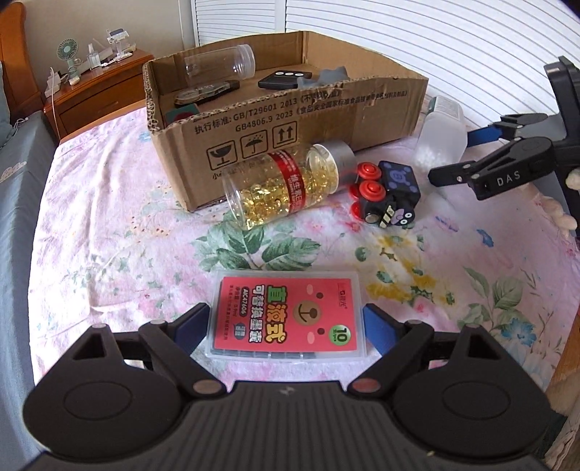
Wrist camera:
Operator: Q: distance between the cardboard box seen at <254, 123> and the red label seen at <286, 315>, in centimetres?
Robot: 12.2
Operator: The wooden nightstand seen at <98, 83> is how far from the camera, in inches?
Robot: 26.4
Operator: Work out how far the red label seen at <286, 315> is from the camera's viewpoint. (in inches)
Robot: 5.9
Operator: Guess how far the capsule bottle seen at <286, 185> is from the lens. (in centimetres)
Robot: 16.6
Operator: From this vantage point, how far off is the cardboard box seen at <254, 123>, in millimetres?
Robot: 164
